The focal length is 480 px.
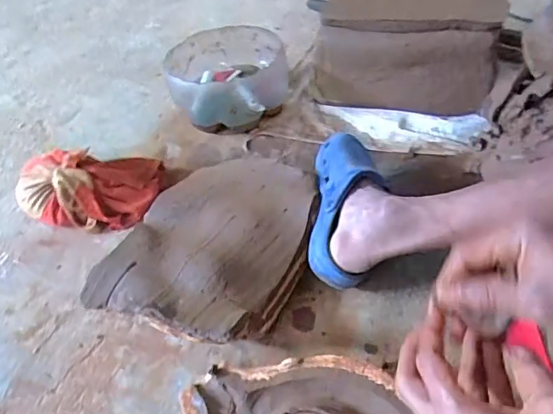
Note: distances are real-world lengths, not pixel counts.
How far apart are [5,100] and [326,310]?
965mm

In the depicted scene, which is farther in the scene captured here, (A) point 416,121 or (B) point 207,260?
(A) point 416,121

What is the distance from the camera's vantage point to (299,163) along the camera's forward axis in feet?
2.921

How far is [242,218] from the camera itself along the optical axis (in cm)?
70.0

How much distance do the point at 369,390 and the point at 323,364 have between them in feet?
0.193

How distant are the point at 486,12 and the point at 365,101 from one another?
0.378 m

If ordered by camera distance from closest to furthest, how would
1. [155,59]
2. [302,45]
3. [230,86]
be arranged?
[230,86] < [302,45] < [155,59]

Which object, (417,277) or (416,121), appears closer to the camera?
(417,277)

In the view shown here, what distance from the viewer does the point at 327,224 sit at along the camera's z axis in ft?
2.123

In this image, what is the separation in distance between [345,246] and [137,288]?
0.938ft

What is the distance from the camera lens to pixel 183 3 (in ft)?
4.884

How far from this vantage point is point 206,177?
2.529 ft

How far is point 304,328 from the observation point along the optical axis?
0.645 m

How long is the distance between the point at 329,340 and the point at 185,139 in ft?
1.780

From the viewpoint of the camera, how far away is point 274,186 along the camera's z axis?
731mm

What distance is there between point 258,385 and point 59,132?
77.0 cm

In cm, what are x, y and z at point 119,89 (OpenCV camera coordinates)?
(-37.1, -27.7, 112.5)

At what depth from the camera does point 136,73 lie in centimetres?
117.9

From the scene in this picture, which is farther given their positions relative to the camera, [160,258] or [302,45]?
[302,45]

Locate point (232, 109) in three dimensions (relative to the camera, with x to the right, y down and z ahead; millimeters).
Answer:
(-82, -183, 899)

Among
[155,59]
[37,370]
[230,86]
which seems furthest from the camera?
[155,59]

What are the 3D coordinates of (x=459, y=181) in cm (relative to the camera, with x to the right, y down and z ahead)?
(30.3, -4.3, 79.2)

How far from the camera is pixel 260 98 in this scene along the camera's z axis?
946 millimetres
